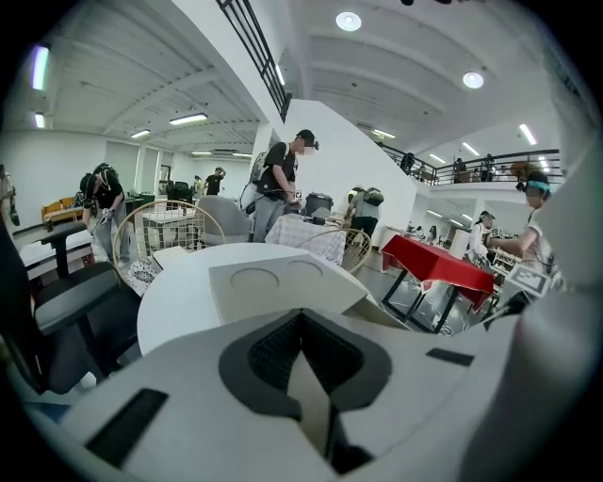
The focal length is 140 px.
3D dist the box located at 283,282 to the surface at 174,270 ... 0.250 metres
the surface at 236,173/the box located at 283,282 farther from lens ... The surface at 236,173
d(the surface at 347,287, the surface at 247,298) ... 0.178 metres
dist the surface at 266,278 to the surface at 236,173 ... 6.182 metres
